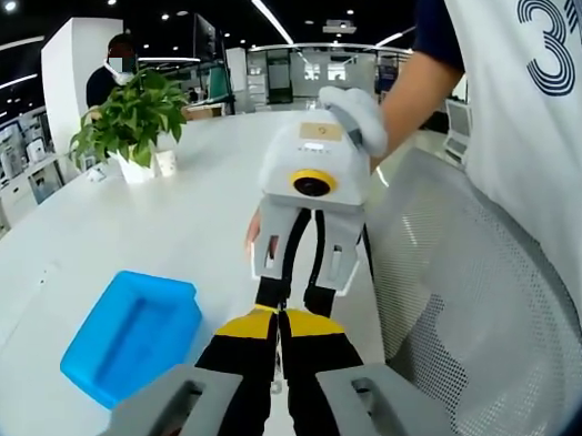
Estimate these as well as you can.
Now find how far the point at (402, 255) is from the point at (128, 142).
A. 203 mm
B. 672 mm
C. 369 mm
D. 111 mm
B

From the camera's point of view, is the container located at (134, 332) more than 500 mm away?
A. No
B. Yes
A

What is the depth separation between the point at (317, 326) and the point at (292, 60), the farther of the two?
A. 2819 mm
B. 4836 mm
C. 8296 mm
D. 1643 mm
B

Distance of the point at (375, 362) from the lens?
A. 198 mm
B. 435 mm
A

Who's closer to the camera, the point at (473, 246) or the point at (402, 255)?
A. the point at (402, 255)
B. the point at (473, 246)
B

Is the point at (351, 289) nearer the camera than the point at (128, 142), or is it the reverse?
A. the point at (351, 289)
B. the point at (128, 142)
A

I'd like to know the distance between the point at (375, 362) and the container located at (134, 332).
A. 281 mm
B. 473 mm
A

Tell me the distance between the point at (351, 289) and the point at (292, 60).
A. 6141 mm
B. 3047 mm
A

